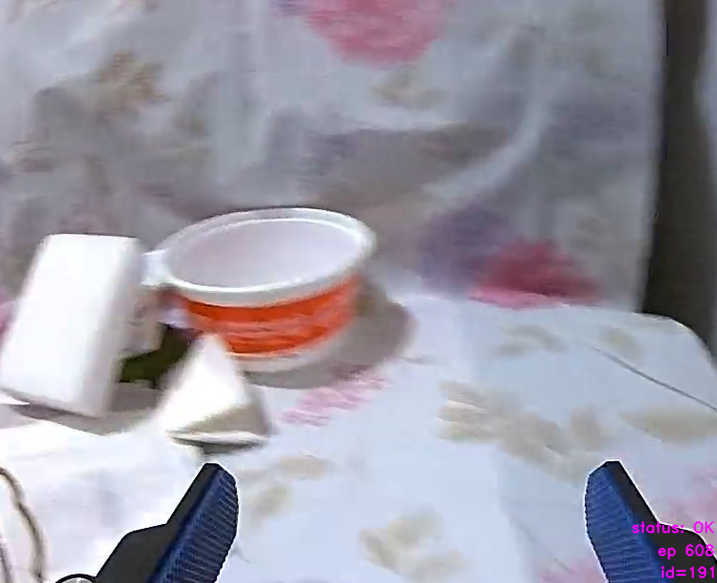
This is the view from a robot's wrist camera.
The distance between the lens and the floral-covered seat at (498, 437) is 30.3 centimetres.
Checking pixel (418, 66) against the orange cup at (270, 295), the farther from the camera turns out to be pixel (418, 66).
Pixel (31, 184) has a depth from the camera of 42.4 centimetres.
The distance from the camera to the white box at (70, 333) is 29.7 centimetres.
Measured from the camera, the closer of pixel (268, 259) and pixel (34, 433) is pixel (34, 433).
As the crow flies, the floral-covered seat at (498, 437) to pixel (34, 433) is 25.4 centimetres.
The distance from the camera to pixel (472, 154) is 41.6 centimetres.
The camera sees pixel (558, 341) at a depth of 37.4 centimetres.
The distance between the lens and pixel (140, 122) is 41.4 centimetres.
